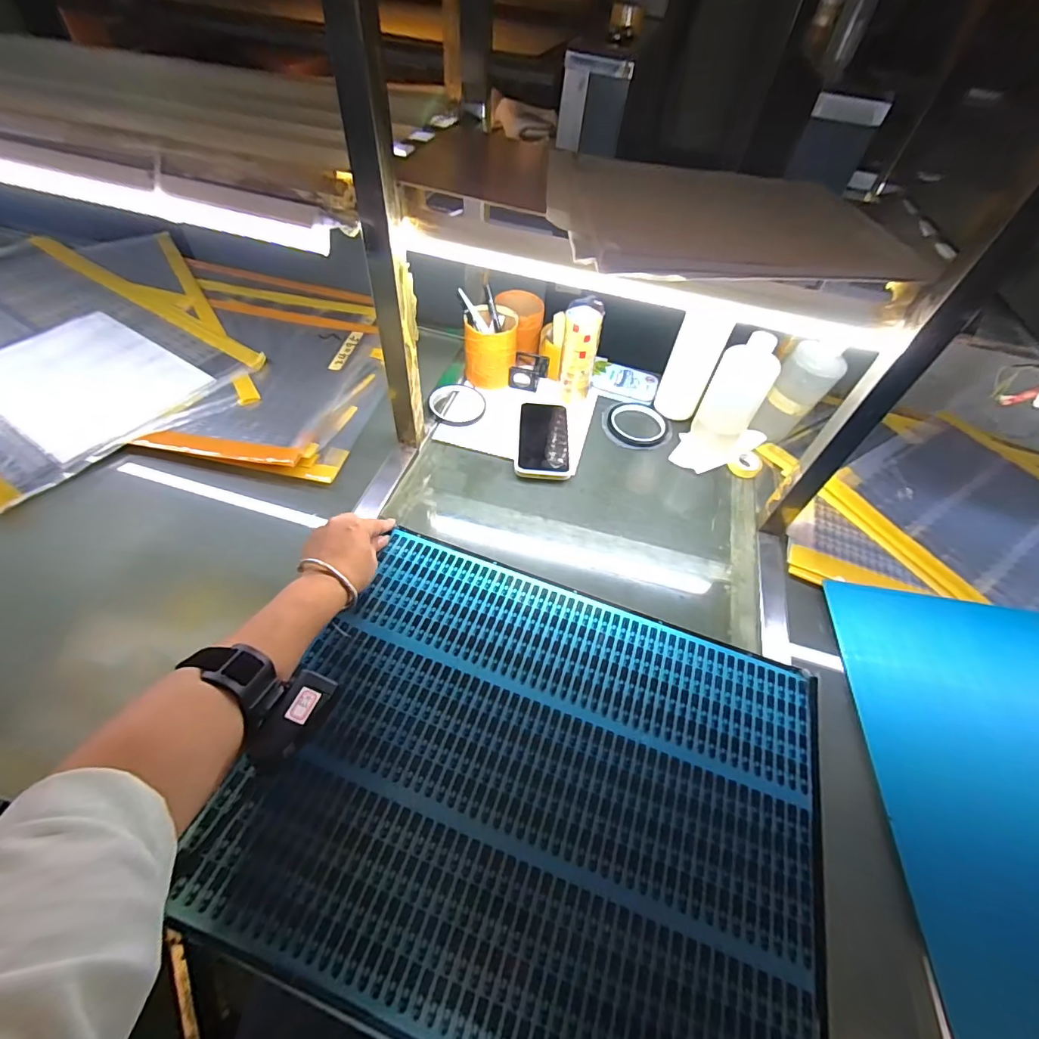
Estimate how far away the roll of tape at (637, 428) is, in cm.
71.5
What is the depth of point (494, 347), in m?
0.688
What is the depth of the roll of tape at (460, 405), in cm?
71.6
